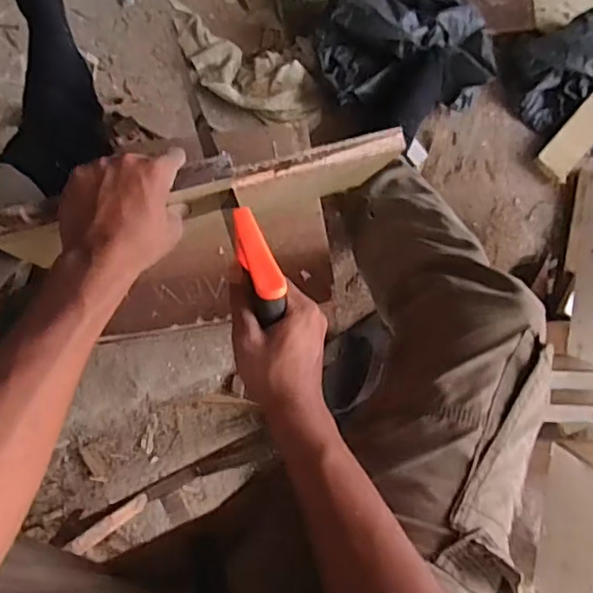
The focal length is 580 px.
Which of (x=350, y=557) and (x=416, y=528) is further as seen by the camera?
(x=416, y=528)

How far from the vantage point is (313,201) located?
0.707 metres

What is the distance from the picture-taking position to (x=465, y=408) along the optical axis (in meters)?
0.472

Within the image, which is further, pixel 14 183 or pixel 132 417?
pixel 132 417

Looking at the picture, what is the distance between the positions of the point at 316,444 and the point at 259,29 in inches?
29.54

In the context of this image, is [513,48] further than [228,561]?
Yes

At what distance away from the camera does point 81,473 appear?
34.46 inches

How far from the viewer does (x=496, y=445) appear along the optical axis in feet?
1.524

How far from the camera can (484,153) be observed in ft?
3.269

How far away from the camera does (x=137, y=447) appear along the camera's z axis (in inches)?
35.07

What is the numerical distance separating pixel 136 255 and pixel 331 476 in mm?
217

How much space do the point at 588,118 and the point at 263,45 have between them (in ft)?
1.763

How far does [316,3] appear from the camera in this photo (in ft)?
3.123

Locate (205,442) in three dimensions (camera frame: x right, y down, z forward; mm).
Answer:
(-149, 238, 911)

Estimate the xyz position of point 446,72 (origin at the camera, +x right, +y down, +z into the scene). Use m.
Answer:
(0.218, -0.328, 0.910)

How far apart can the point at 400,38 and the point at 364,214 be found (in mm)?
305

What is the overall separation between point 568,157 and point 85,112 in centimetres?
76.7

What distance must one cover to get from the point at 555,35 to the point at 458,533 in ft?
2.707

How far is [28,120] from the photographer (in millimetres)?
621

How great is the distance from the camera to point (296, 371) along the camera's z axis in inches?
17.84

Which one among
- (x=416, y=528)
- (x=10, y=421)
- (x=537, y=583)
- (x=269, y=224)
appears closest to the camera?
(x=10, y=421)

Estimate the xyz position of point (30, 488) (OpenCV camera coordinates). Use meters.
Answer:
(-0.162, 0.118, 0.334)

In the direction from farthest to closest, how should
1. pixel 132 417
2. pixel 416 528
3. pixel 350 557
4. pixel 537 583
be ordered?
1. pixel 537 583
2. pixel 132 417
3. pixel 416 528
4. pixel 350 557
